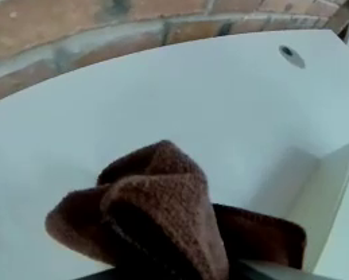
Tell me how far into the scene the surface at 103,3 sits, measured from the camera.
15.6 cm
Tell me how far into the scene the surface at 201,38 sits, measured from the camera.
28.2 cm
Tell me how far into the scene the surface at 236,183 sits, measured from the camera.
17.4 cm
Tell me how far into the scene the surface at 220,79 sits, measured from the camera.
23.1 cm
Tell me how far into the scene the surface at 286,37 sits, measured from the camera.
36.1 cm
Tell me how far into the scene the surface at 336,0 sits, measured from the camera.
45.7 cm
